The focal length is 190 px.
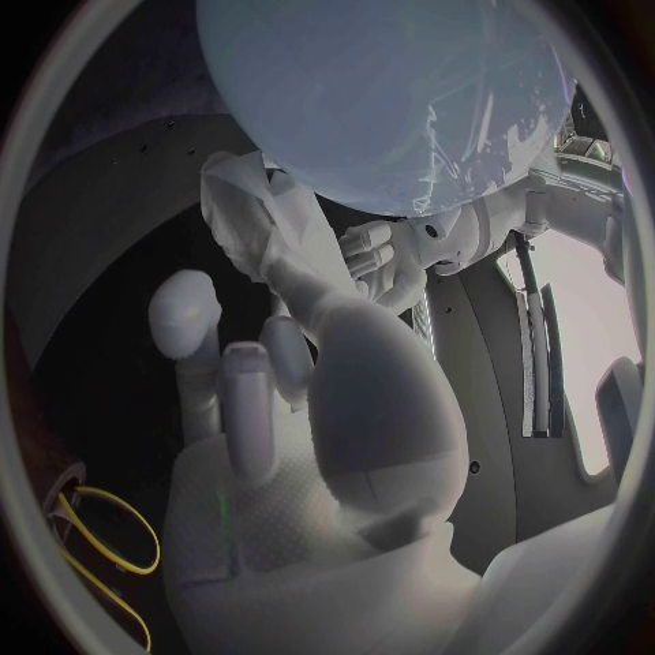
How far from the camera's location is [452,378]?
135.1 centimetres
